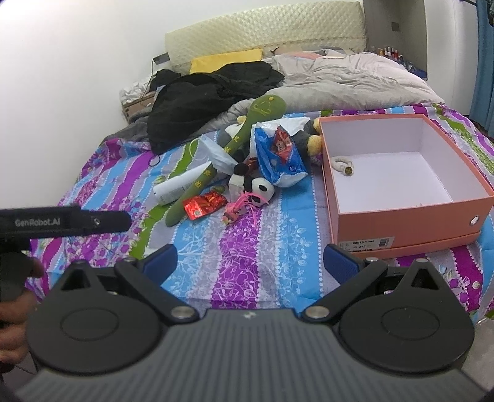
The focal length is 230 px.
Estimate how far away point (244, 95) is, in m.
0.826
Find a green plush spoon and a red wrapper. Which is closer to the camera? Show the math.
Green plush spoon: at (266, 108), depth ≈ 57.9 cm
Red wrapper: at (199, 205), depth ≈ 52.3 cm
Compare the depths: 52.3 < 57.9
Answer: red wrapper
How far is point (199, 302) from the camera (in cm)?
34.7
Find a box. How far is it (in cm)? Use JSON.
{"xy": [414, 194], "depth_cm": 42.2}
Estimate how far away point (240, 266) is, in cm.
39.4
